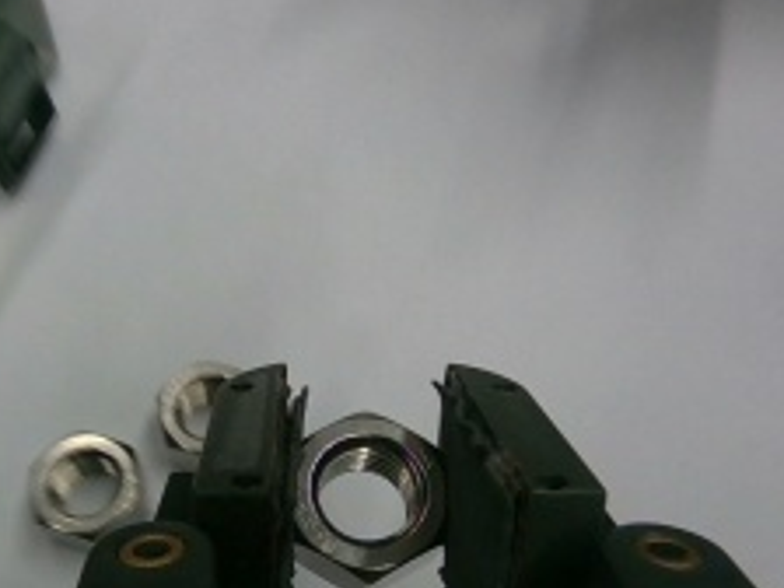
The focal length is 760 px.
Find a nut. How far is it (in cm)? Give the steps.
Location: (89, 460)
Edge pixels: (33, 488), (138, 488)
Size in pixels = 138 - 33 = 105 px
Real size ~ 2.0 cm
Distance = focal length * real size / size in pixels = 760 * 2.0 / 105 = 14.5 cm
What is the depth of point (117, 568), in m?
0.069
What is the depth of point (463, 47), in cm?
22.1
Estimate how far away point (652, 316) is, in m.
0.180
